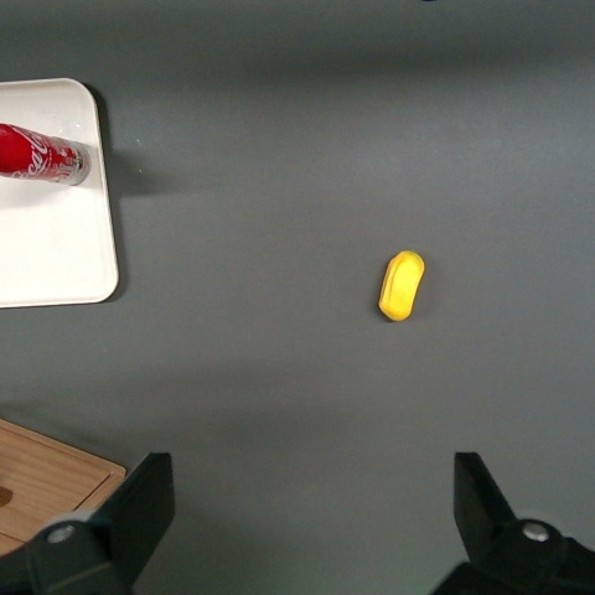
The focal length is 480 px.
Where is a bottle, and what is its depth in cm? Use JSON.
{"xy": [16, 154], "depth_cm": 45.4}
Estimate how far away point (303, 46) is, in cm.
55.6
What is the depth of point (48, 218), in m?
0.59
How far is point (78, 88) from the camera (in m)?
0.56
